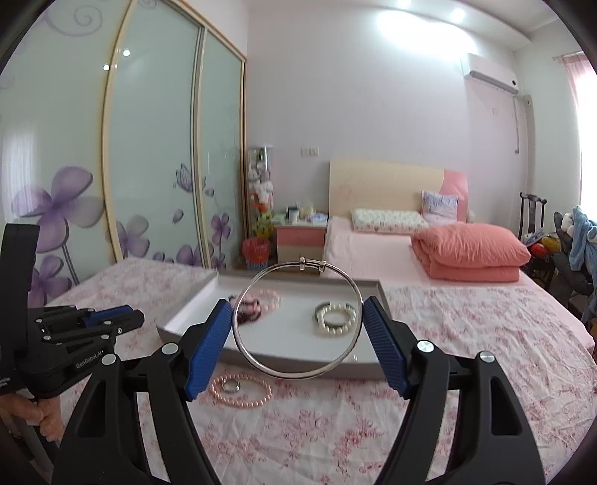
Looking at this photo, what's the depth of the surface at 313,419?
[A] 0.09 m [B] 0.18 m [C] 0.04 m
B
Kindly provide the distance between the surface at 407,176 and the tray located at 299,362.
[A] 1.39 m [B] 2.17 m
B
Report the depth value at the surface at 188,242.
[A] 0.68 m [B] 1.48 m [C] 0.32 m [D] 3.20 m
B
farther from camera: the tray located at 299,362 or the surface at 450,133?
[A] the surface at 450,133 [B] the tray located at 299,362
A
